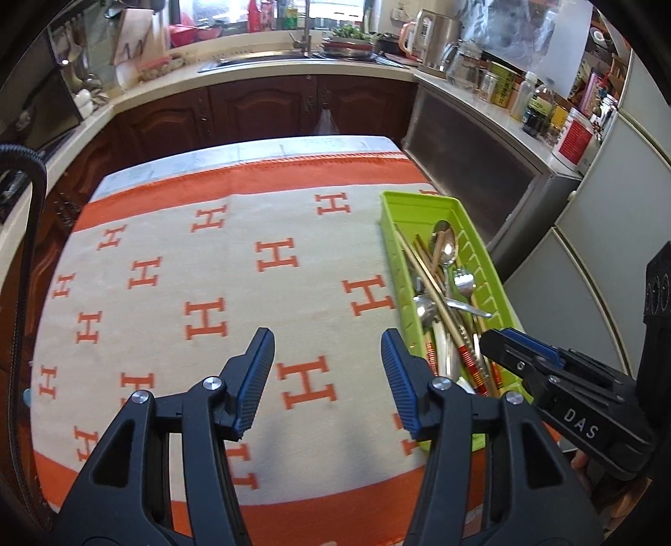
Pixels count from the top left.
What's the z-distance of the tray near (415, 209) from the camera? Give it in centimetres.
33.7 cm
Is the spot at pixel (224, 400) or the spot at pixel (178, 214) the nearer one?
The spot at pixel (224, 400)
What distance separates the tray near (415, 209) from the spot at pixel (178, 214)? Give it in centimetres.
34.1 cm
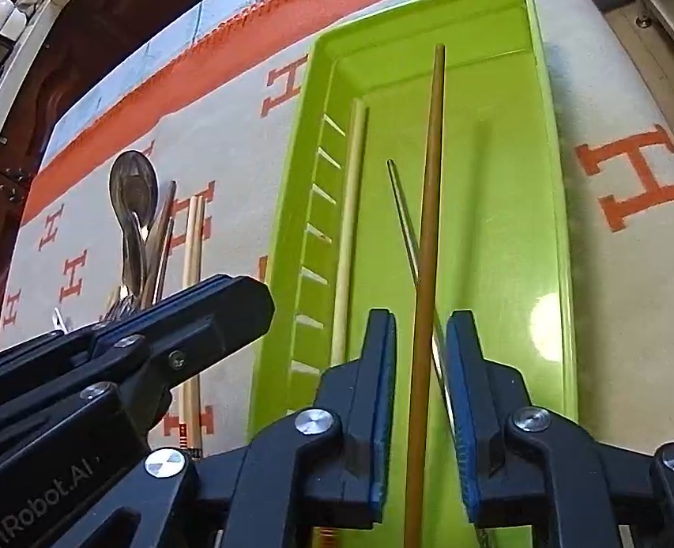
What's the z-distance of the spot at pixel (170, 162) from the camera? Give it in centimetres.
36.7 cm
Is the spot at pixel (520, 43) or the spot at pixel (665, 216) the nearer one?
The spot at pixel (665, 216)
What distance separates the spot at pixel (214, 258) from the spot at pixel (474, 111)? Give it in centimetres.
17.6 cm
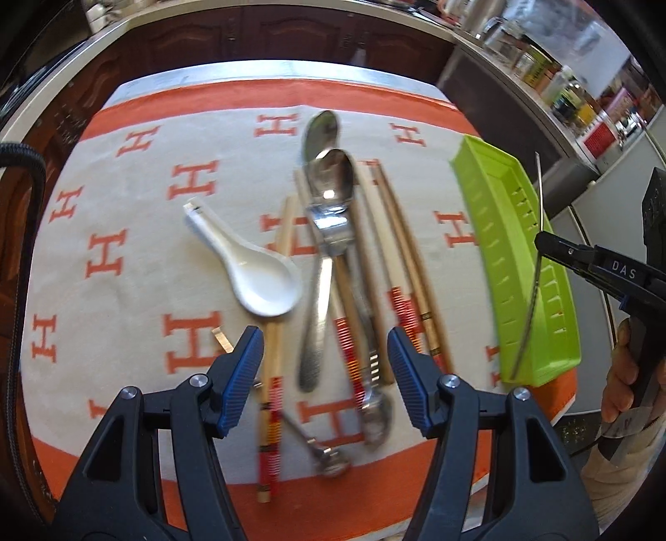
What's the z-distance of the spot at pixel (354, 70) from the camera? Give it in centimetres.
38.6 cm
Is the spot at pixel (170, 79) or the spot at pixel (129, 321) the nearer one?
The spot at pixel (129, 321)
What distance separates the white ceramic spoon near (254, 266) from the chopstick near (533, 300)? Give it in centimetres.
23.9 cm
